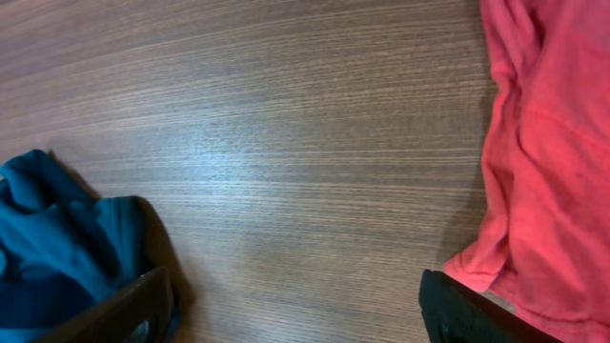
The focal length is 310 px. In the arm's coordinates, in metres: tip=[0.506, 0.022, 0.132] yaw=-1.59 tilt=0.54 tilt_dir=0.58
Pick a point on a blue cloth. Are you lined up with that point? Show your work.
Blue cloth: pixel (71, 234)
Going straight down, the gripper lands at: (363, 220)
Error right in the image ≈ -0.254 m
Error up in the image ≈ -0.022 m
Image right, in the arm's axes = (cos(yaw), sin(yaw)) = (cos(-1.59), sin(-1.59)) = (-0.019, -1.000)
Image up, in the arm's axes = (-sin(yaw), cos(yaw)) = (1.000, -0.019)
Move = error right · image right + error up · image up = -0.254 · (-0.019, -1.000) + (-0.022) · (1.000, -0.019) = (-0.017, 0.254) m
New position = tip + move = (0.506, 0.022) + (-0.017, 0.254) = (0.489, 0.276) m
Length of the move = √((-0.017)² + 0.254²) = 0.255 m
Lined up (within 0.02 m)? 0.255 ≥ 0.02, so no
